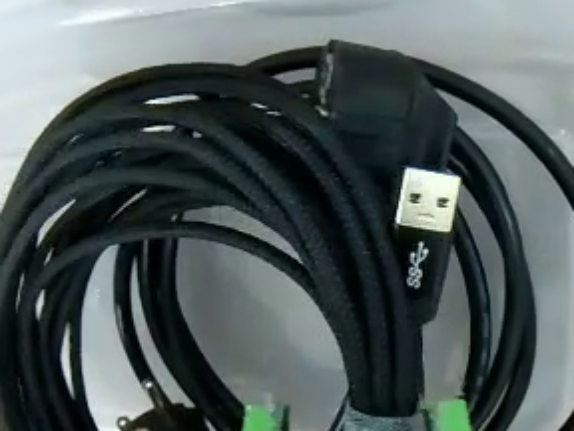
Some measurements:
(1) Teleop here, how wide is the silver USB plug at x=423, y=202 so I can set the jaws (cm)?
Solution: approximately 1.4 cm
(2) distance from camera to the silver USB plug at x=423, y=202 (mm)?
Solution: approximately 175 mm
